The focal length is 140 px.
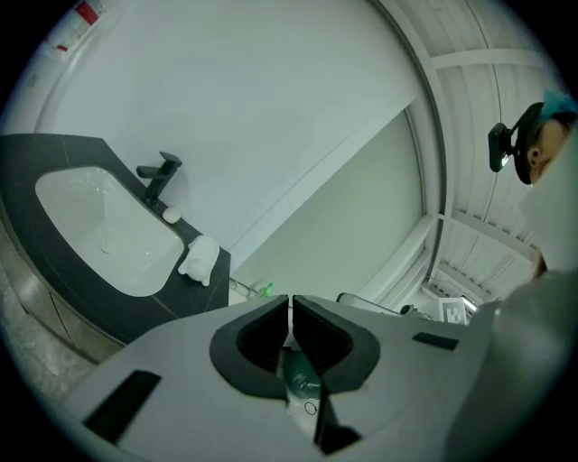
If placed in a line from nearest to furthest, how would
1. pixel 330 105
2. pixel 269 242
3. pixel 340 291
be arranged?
pixel 330 105, pixel 269 242, pixel 340 291

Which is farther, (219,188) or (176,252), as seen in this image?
(219,188)

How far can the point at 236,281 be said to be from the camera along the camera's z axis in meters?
0.886

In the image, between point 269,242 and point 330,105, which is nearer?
point 330,105

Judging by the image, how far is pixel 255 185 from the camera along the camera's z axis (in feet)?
1.704

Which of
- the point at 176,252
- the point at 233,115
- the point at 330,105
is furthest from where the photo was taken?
the point at 330,105

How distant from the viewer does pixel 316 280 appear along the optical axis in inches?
45.67

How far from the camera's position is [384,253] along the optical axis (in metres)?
1.424

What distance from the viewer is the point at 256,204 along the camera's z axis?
55.1 centimetres

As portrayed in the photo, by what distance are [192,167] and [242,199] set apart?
0.744 feet

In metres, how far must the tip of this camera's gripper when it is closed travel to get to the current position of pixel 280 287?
1.023

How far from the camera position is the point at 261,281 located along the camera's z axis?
956 millimetres

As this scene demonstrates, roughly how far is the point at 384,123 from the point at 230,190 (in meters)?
0.926

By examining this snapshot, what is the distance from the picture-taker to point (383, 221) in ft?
3.851

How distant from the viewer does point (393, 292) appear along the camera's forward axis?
6.704 ft

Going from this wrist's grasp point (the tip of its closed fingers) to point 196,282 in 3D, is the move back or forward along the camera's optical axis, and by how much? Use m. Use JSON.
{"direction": "forward", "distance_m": 0.204}

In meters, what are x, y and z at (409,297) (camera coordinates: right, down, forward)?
(3.166, 1.802, 2.714)

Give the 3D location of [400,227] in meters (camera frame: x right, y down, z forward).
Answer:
(1.308, -0.023, 1.363)

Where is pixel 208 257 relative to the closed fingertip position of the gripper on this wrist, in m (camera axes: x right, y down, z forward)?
(-0.256, 0.031, 0.261)

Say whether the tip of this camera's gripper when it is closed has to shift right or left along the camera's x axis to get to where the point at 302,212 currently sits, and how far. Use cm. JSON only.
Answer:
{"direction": "right", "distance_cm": 6.3}

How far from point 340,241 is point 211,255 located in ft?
3.066

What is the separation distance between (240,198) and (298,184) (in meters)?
0.252

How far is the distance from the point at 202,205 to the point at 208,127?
0.956 ft

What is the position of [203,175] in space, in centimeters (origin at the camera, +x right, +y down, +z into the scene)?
(-32.2, -20.2, 43.6)

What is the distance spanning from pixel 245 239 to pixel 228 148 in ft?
1.246

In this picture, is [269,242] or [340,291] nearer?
[269,242]

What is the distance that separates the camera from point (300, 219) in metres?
0.842
